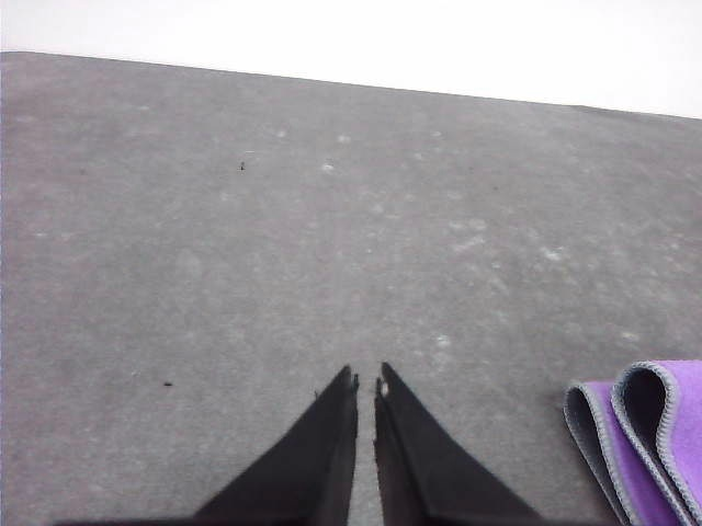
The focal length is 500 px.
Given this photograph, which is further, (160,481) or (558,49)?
(558,49)

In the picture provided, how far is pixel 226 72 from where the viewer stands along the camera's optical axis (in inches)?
26.25

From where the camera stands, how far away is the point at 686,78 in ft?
2.409

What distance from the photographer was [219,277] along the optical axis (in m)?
0.324

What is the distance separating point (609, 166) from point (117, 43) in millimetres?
622

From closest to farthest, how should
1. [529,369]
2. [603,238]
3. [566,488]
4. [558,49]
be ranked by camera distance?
[566,488], [529,369], [603,238], [558,49]

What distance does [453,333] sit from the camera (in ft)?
1.012

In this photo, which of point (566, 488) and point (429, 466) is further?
point (566, 488)

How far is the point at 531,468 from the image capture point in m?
0.238

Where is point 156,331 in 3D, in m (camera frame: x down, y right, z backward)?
(0.039, -0.116, -0.278)

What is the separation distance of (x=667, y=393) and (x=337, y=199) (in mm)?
281

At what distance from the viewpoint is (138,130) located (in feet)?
1.585

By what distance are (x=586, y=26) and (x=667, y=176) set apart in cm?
25.4

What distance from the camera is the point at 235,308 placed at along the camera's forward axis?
0.990 ft

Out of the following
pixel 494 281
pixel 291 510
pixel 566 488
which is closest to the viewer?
pixel 291 510

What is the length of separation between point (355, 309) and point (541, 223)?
21.4 centimetres

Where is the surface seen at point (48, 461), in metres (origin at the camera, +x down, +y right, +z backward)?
(0.084, -0.133, -0.210)

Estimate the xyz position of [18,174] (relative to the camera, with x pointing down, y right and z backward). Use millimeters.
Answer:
(-68, -271, -391)

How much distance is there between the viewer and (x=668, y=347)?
324 millimetres

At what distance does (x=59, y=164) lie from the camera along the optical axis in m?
0.411

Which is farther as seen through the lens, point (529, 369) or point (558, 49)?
point (558, 49)

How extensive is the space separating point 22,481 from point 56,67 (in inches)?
22.03

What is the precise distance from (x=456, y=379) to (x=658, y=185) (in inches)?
15.80
